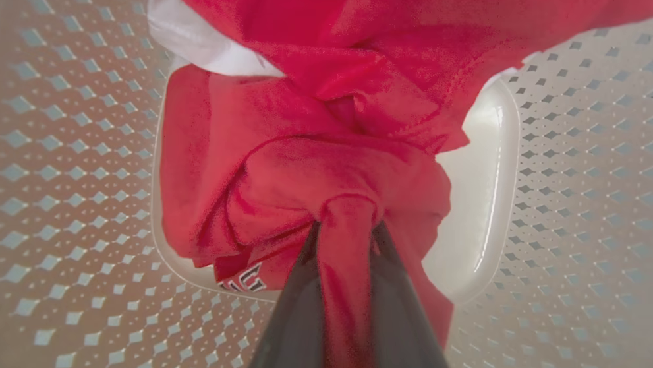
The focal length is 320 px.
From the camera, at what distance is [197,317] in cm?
19.9

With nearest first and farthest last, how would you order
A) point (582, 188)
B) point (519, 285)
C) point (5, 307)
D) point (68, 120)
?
point (5, 307) < point (68, 120) < point (582, 188) < point (519, 285)

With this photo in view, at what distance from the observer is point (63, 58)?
0.478 feet

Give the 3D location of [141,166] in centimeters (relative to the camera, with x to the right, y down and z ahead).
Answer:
(-11.3, -1.0, 20.8)

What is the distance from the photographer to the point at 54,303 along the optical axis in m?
0.149

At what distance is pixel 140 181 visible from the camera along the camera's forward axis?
20.9 cm

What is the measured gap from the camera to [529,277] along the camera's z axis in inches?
8.18

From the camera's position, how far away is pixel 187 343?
0.182 metres

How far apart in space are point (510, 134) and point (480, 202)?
57mm

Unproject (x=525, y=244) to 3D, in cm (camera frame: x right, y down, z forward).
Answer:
(14.2, 4.3, 22.0)

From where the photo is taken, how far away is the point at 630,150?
0.513 feet

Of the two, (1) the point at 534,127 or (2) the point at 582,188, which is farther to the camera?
(1) the point at 534,127

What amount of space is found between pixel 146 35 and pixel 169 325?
0.520 feet

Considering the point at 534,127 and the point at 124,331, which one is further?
the point at 534,127

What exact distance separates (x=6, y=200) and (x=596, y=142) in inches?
11.33

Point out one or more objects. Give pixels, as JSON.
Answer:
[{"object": "red fabric", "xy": [332, 130]}]

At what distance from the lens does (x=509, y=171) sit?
241 millimetres

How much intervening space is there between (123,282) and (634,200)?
0.921 ft
